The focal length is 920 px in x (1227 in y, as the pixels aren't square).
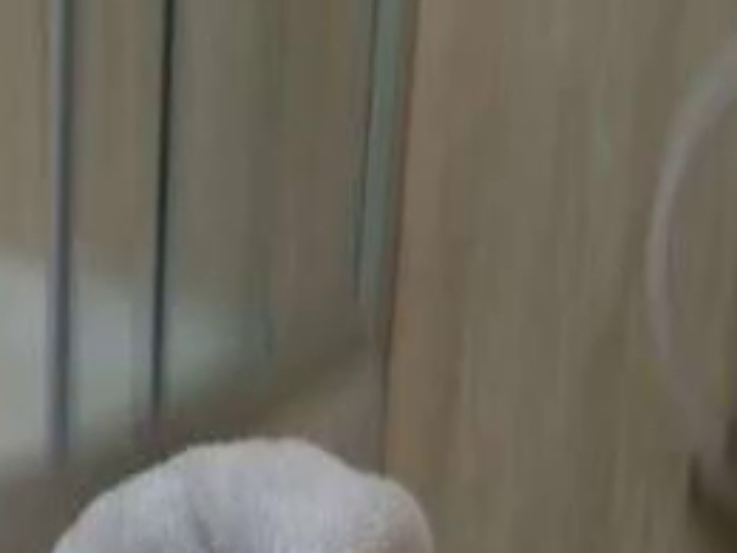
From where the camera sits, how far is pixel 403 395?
1016mm

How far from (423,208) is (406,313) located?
0.086m

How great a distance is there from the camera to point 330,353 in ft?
3.046

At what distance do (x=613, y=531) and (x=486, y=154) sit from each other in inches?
12.09

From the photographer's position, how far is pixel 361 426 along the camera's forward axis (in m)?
1.000

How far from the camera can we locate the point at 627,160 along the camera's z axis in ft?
3.007

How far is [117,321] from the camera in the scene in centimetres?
104.6

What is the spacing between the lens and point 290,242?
1.017 m

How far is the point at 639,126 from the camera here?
91.1 cm

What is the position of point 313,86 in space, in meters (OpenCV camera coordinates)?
(-0.061, -0.153, 1.006)

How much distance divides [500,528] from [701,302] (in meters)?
0.260

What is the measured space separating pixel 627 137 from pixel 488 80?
0.138 m

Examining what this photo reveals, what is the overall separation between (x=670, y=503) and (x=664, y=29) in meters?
0.333

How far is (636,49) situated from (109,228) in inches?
24.06

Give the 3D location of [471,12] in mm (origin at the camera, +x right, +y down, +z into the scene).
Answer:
(100, -197, 956)

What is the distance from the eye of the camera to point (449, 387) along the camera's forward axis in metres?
0.996

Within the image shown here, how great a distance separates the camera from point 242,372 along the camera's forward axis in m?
0.746

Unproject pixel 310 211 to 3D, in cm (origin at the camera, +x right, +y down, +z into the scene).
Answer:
(-6.4, -5.3, 100.9)
